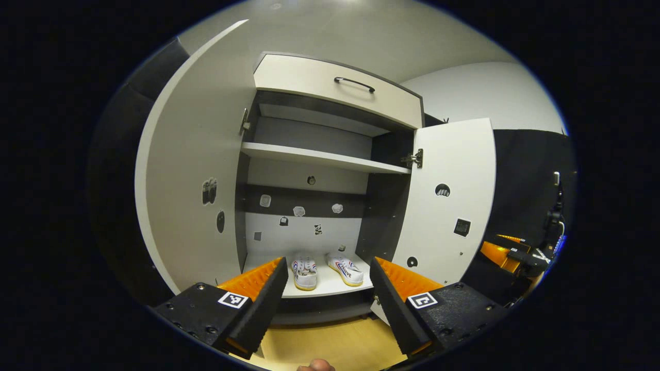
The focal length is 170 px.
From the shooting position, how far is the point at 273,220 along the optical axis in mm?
589

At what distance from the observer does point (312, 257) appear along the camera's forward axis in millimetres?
628

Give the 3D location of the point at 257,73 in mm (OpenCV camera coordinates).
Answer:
(-174, -311, 274)

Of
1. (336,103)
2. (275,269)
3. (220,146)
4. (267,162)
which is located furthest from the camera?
(267,162)

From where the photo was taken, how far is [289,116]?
1.730ft

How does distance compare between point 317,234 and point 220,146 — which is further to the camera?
point 317,234

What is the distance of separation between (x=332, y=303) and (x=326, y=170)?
60.8cm

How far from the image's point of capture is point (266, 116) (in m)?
0.53

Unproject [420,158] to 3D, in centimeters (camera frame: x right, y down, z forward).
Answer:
(25.7, -9.3, 41.2)

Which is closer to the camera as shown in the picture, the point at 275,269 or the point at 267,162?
the point at 275,269

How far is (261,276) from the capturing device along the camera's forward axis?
9.8 cm

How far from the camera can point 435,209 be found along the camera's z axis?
1.164 ft

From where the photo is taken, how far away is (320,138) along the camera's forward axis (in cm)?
60.7

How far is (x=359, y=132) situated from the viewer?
0.62 m

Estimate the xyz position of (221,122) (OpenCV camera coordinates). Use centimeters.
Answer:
(-15.0, -10.2, 17.6)

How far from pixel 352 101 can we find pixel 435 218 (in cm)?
39.1

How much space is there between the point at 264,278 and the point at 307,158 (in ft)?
1.20

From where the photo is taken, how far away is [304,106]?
1.302 ft

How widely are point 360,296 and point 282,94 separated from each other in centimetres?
85.9

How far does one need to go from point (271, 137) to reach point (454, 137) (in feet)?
1.95

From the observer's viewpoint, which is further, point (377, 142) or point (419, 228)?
point (377, 142)

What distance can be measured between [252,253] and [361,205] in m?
0.51

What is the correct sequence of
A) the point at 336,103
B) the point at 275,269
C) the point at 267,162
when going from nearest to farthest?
the point at 275,269 → the point at 336,103 → the point at 267,162
